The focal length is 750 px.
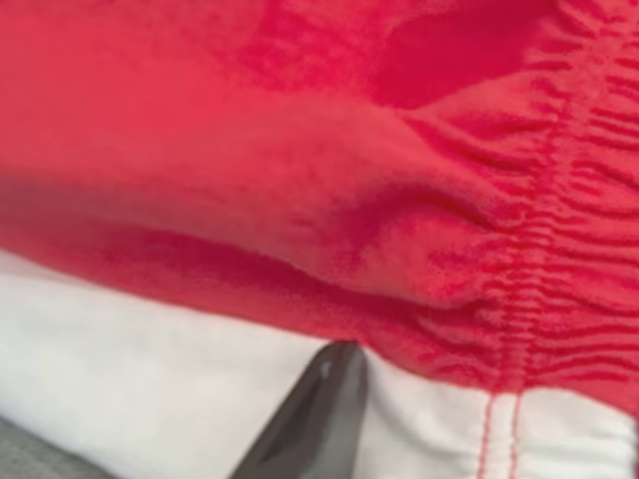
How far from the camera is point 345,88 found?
130 mm

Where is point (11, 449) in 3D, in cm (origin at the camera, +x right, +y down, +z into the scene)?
(-4.5, 3.1, 11.9)

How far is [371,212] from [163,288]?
0.04 meters

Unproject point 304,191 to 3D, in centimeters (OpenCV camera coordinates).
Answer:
(-0.2, -0.6, 10.0)

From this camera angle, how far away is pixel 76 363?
11.9 centimetres

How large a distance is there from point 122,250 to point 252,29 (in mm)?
45

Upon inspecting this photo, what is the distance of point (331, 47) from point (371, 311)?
5.2cm

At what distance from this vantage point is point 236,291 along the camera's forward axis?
0.11 m

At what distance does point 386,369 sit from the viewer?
100mm

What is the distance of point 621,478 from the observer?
8.0cm

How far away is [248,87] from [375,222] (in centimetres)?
4.5

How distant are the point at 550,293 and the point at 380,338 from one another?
0.03m

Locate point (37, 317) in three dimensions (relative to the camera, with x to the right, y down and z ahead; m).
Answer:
(-0.042, 0.012, 0.123)

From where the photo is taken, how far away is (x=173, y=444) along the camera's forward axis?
0.362ft

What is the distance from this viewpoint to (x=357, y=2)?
0.14 meters

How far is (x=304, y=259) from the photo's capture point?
10.3 centimetres

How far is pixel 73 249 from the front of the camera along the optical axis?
124 mm
